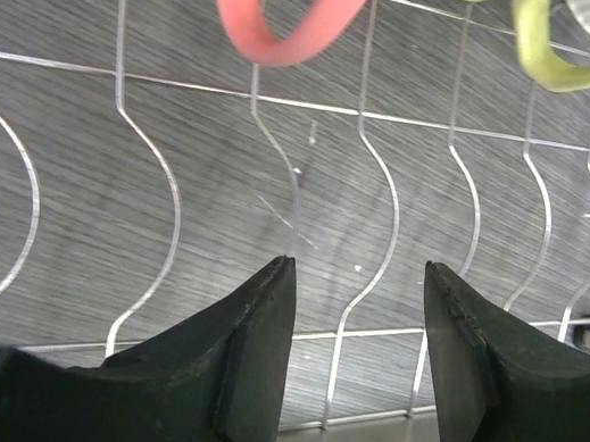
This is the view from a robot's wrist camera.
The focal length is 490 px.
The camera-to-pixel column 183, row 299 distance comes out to 21.2 cm.
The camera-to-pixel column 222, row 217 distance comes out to 21.0 cm.
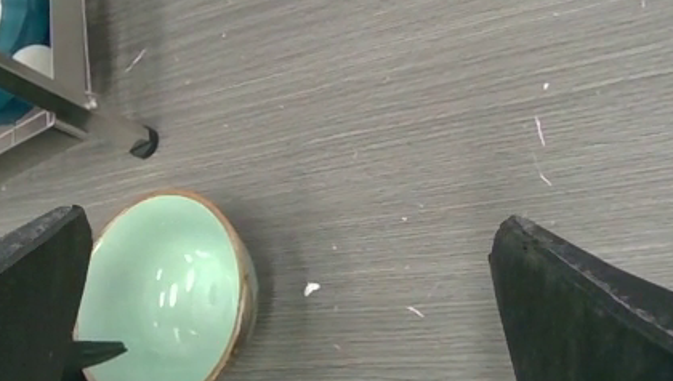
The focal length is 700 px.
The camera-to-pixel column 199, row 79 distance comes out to 48.4 cm.
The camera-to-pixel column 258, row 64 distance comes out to 46.2 cm.
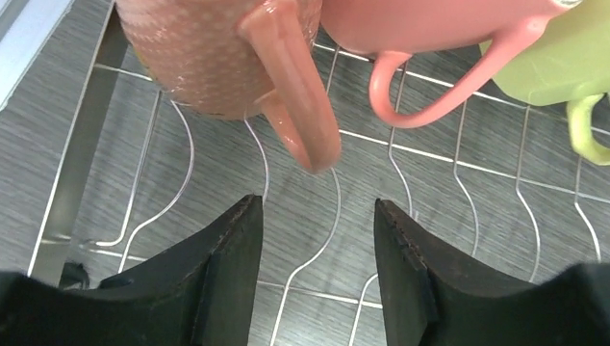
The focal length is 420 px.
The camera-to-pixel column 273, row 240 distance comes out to 24.8 cm.
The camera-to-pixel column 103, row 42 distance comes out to 18.6 cm.
